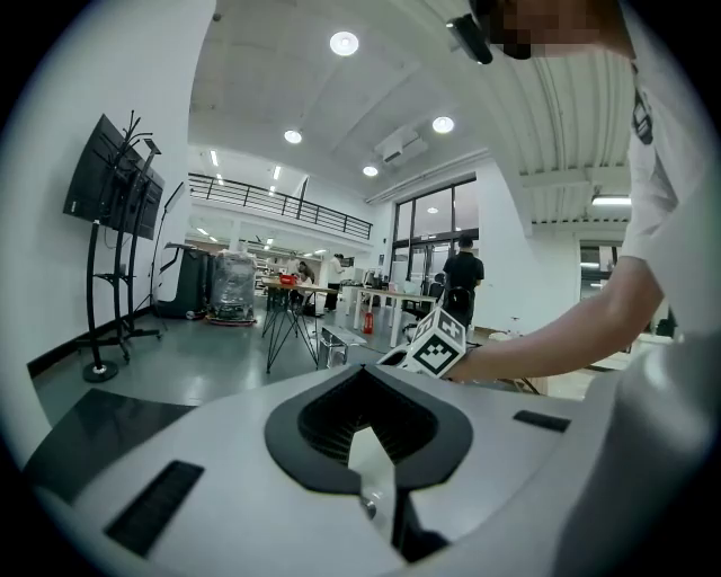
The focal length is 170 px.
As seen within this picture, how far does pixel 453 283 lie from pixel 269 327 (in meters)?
2.60

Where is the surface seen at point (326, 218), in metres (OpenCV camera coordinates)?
(-1.336, -2.525, 6.206)

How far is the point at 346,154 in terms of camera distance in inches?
217.23

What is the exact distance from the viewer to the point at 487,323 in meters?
3.50

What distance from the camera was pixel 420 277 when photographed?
18.494 ft

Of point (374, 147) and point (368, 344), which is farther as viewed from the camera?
point (374, 147)

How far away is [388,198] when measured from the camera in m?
6.57

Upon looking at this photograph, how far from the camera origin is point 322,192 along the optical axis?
247.54 inches

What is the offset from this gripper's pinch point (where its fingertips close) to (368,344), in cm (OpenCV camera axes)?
(10.4, 80.3, 220.7)

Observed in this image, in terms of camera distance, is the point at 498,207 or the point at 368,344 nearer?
the point at 368,344

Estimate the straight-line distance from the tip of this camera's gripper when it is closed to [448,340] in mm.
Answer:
169

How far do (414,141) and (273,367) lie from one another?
6.23m

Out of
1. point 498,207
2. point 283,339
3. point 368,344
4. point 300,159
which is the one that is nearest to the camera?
point 283,339

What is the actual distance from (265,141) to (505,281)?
819.8 cm

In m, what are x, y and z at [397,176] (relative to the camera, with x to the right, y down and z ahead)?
(1.412, -4.207, 5.929)

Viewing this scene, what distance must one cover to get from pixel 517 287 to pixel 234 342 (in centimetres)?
515.0

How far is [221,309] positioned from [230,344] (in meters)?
0.80

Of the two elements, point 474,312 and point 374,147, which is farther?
point 374,147

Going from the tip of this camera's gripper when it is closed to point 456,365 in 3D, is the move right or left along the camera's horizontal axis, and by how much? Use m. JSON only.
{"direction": "right", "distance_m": 0.150}

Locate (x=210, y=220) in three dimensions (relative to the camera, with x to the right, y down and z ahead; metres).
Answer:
(-4.884, -2.057, 4.238)

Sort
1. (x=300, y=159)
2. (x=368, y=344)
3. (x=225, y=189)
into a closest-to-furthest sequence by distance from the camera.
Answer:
(x=368, y=344)
(x=225, y=189)
(x=300, y=159)

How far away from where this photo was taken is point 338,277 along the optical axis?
4.44 metres

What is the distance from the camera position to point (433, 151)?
459.1cm

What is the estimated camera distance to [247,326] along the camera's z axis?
2.16 metres

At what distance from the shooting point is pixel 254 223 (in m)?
4.68

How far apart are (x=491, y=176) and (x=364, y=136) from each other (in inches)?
161.41

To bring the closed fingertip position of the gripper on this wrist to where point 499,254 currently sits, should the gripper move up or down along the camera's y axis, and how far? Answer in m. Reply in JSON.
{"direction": "up", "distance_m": 0.762}
